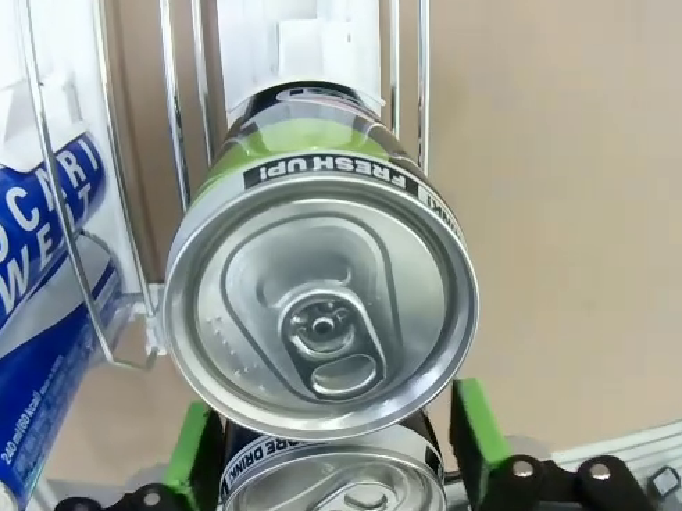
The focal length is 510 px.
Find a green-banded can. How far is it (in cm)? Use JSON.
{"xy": [321, 292], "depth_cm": 8.1}
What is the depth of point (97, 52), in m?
0.187
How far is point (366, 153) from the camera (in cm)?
8.3
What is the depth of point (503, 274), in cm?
25.1
